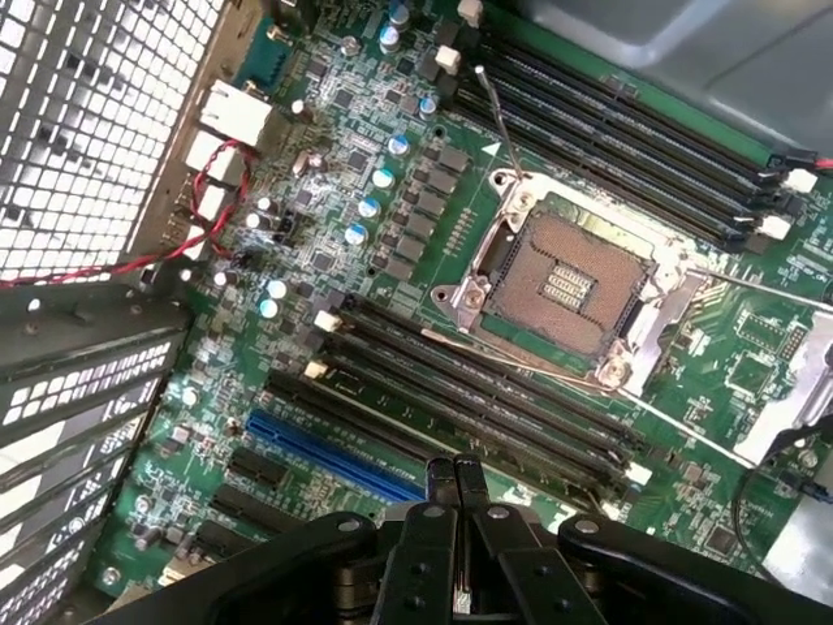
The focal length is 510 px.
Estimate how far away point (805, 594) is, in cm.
23.5
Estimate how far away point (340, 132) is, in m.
0.220
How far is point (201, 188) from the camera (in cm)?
20.9
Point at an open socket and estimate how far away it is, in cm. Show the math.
Position in the image: (561, 276)
Edge pixels: (543, 337), (611, 201)
Size in pixels = √((611 − 543)² + (337 − 201)²) = 152 px
Physical size ≈ 6.6 cm
Depth = focal length × physical size ÷ size in pixels = 510 × 6.6 ÷ 152 = 22.1 cm
